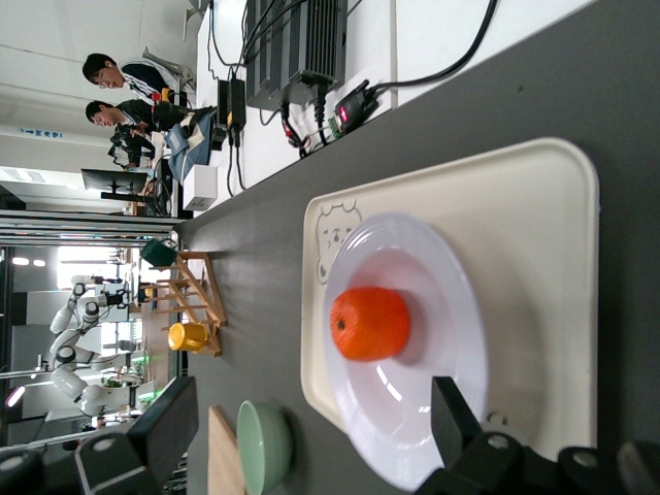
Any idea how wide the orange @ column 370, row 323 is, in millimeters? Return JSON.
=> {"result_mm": 72}
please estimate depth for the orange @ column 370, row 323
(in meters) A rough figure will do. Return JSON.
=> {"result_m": 0.33}
